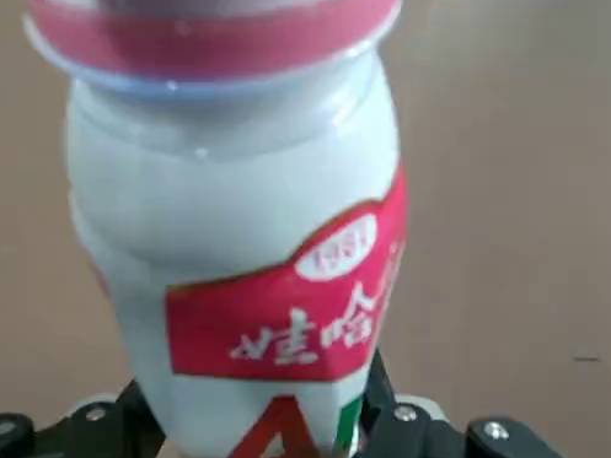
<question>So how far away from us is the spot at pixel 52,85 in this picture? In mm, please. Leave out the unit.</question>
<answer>338</answer>
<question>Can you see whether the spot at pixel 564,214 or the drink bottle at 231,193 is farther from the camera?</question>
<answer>spot at pixel 564,214</answer>
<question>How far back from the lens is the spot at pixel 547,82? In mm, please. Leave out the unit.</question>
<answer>334</answer>
